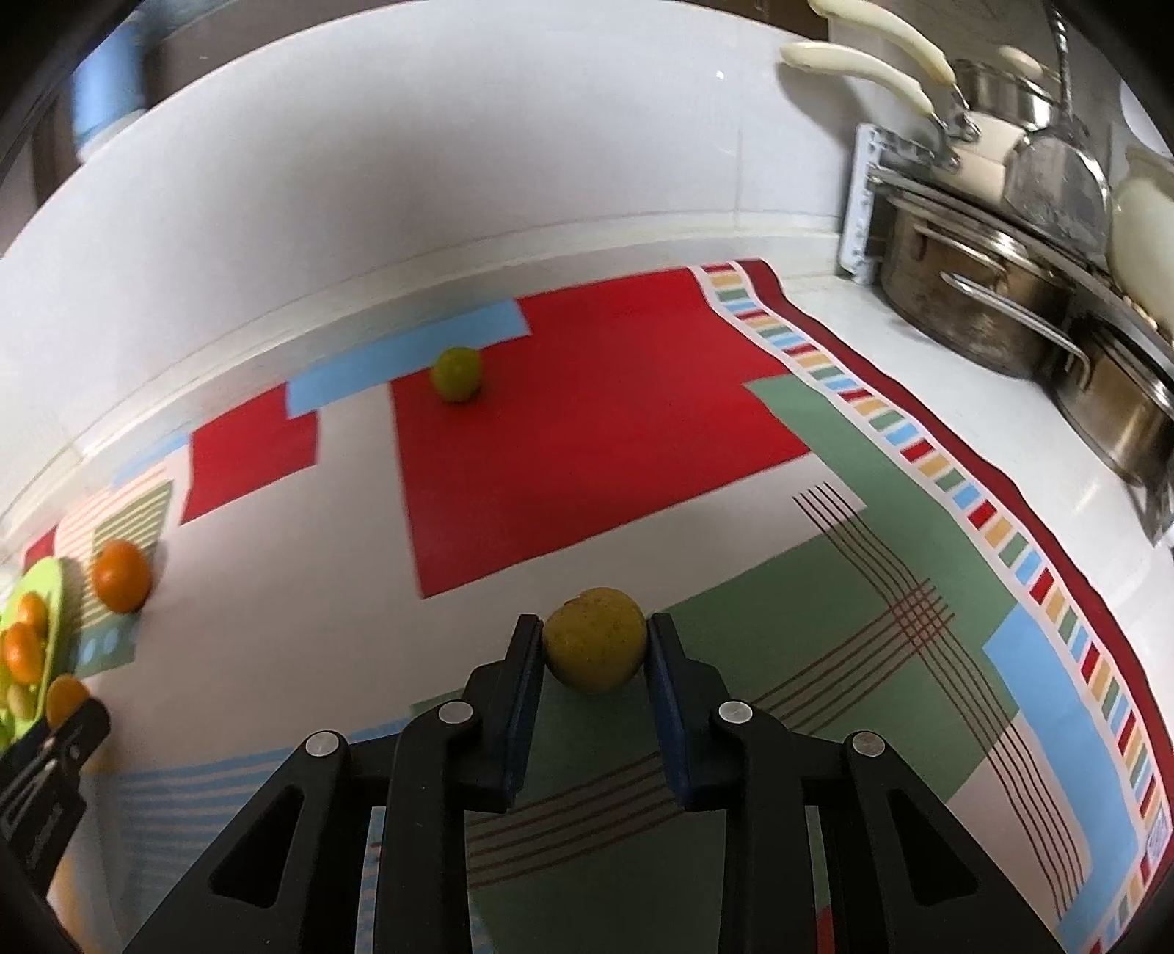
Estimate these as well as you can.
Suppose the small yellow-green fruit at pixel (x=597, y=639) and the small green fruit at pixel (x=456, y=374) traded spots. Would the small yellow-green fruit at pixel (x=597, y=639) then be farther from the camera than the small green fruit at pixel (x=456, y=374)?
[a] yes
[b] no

a

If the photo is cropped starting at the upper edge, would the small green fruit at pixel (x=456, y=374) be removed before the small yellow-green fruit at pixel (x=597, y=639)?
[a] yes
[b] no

a

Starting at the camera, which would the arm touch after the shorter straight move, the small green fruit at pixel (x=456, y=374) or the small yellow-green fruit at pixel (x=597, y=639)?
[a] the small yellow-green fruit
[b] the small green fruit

a

